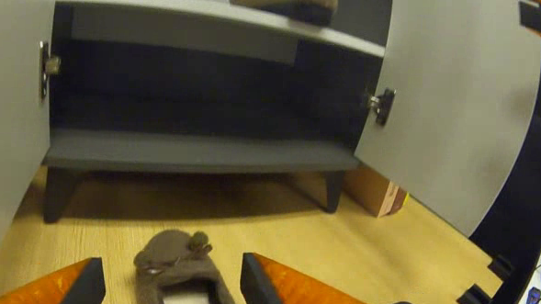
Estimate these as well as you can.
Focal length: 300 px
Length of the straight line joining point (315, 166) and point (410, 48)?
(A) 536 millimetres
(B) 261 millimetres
(B)
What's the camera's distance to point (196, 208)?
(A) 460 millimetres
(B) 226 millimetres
(A)
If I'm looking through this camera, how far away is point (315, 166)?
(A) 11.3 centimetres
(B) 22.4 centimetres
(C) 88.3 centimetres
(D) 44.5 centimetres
(D)
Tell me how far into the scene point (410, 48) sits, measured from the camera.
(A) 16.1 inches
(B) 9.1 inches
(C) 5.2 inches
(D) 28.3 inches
(A)
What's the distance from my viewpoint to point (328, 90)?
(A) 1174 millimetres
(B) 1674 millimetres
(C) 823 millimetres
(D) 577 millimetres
(D)
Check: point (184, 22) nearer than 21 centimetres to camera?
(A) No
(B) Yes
(A)
